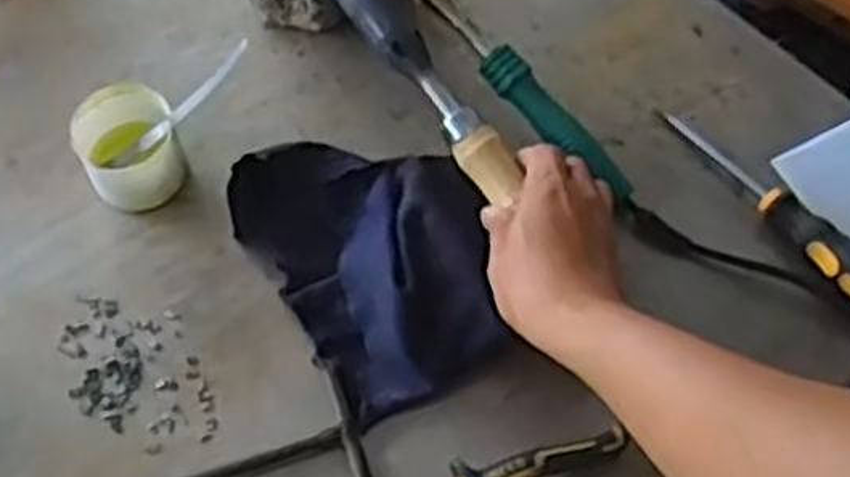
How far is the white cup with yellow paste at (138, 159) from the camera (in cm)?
73.7
